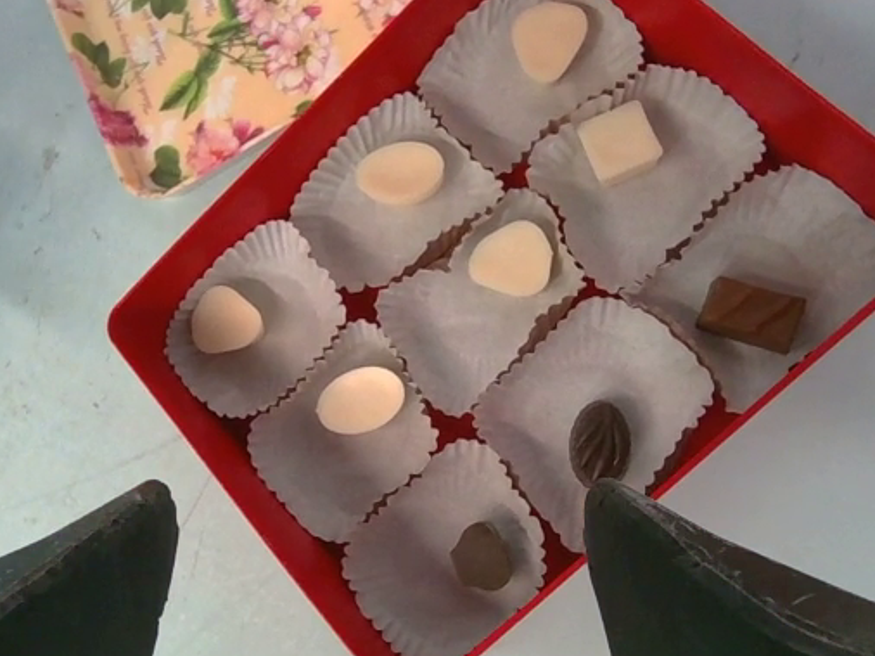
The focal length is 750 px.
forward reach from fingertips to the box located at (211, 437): 11cm
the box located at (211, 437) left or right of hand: left
